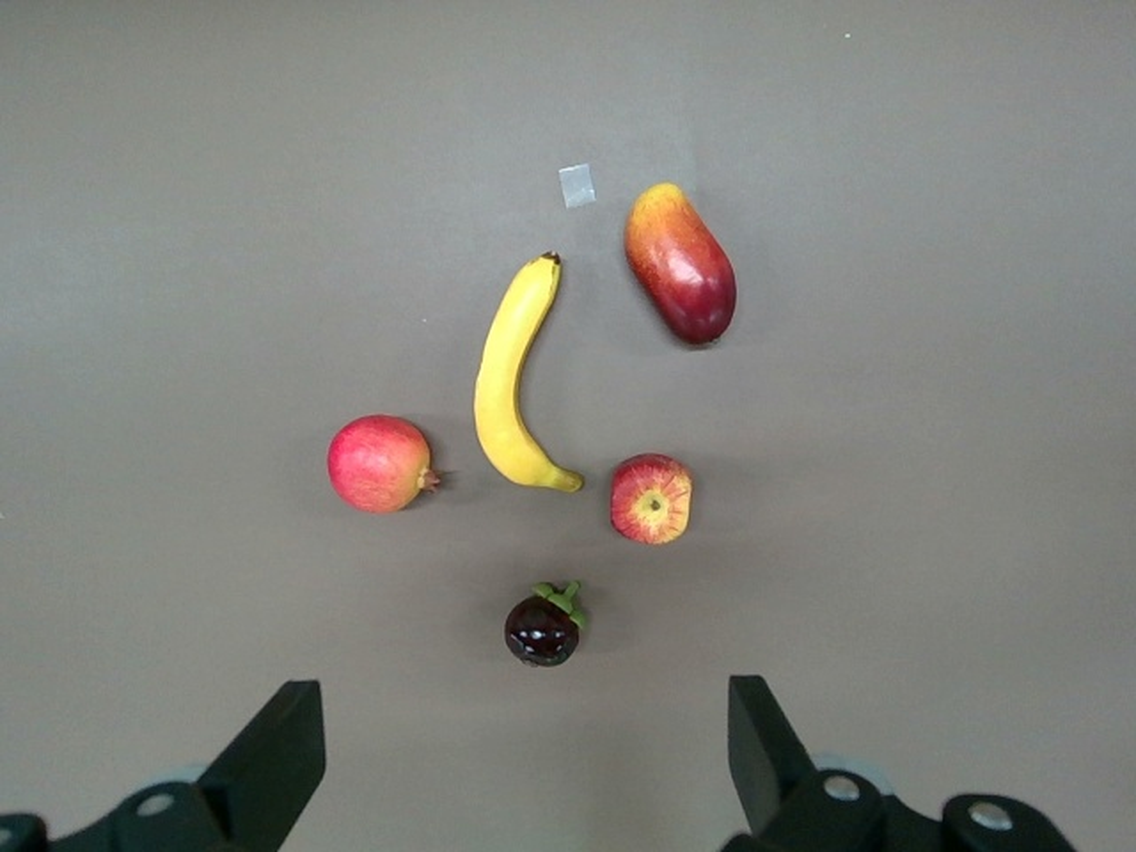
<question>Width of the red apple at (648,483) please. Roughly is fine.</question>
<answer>6 cm.</answer>
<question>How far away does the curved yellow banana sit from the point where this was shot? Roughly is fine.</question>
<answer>54 cm.</answer>
